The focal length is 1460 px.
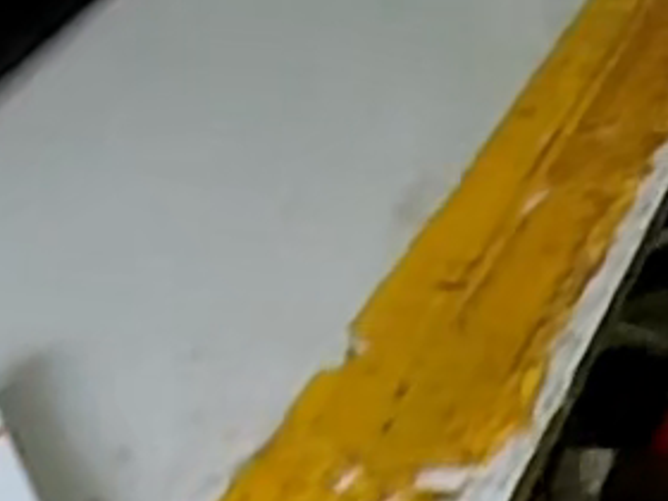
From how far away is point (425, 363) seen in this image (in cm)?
57.1

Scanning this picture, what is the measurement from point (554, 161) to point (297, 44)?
18.4 cm

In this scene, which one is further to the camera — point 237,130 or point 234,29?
point 234,29

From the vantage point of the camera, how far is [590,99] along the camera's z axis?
0.693m

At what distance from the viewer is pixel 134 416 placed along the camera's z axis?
23.00 inches

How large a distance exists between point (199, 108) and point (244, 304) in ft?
0.524

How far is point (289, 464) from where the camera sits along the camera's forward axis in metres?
0.543

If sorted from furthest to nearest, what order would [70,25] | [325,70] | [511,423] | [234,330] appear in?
[70,25] → [325,70] → [234,330] → [511,423]

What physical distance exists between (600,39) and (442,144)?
0.374 ft

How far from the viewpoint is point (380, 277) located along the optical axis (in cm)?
62.0

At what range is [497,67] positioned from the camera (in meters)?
0.729

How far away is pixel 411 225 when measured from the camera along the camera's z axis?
2.103 ft

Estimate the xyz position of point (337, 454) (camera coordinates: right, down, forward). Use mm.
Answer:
(2, 75, 541)

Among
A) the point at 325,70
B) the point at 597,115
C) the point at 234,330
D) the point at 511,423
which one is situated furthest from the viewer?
the point at 325,70

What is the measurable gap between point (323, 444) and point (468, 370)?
0.063 m

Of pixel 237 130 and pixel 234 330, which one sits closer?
pixel 234 330

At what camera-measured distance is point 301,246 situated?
644 millimetres

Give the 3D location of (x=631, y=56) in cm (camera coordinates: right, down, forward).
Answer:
(14.7, -9.7, 71.5)

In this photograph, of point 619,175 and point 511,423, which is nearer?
point 511,423

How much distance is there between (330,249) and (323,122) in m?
0.098

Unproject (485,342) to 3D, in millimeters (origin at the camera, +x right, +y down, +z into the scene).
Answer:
(60, 36, 573)

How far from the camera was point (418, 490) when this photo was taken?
516 millimetres

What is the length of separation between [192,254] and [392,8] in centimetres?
21.5
